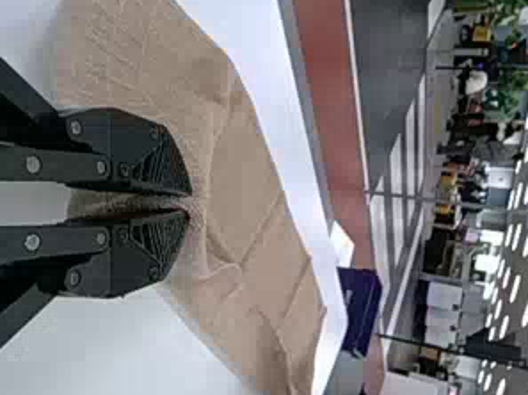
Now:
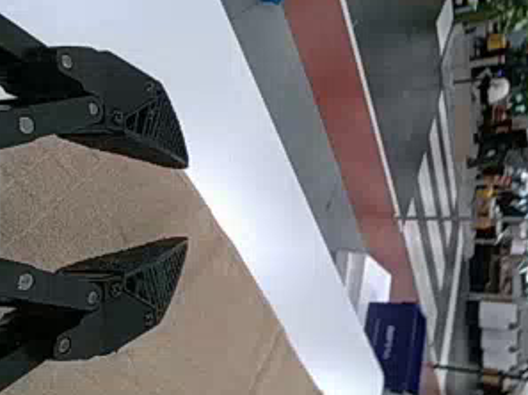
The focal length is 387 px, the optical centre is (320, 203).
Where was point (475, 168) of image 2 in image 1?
[444, 155]
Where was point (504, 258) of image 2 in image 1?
[457, 244]
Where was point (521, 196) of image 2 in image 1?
[482, 188]
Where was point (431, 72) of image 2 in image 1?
[416, 52]
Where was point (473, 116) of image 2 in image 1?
[449, 104]
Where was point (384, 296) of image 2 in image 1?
[346, 262]
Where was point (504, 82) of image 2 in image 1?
[482, 75]
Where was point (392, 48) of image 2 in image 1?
[382, 24]
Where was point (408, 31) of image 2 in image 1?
[400, 9]
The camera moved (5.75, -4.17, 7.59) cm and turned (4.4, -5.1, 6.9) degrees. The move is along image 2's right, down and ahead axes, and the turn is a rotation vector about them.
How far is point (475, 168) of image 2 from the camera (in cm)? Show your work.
Match in image 1: (444, 155)
Lens distortion: small
With the camera's turn undone = (444, 155) rotated by (-4.4, 5.1, -6.9) degrees = (477, 167)
Disparity in x = 477 - 475 = 2 px, too small to triangulate
Depth by eye: about 905.4 cm
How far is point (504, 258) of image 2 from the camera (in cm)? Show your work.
Match in image 1: (457, 244)
Lens distortion: small
With the camera's turn undone = (457, 244) rotated by (-4.4, 5.1, -6.9) degrees = (505, 257)
Disparity in x = 505 - 504 = 1 px, too small to triangulate
Depth by eye: about 887.2 cm
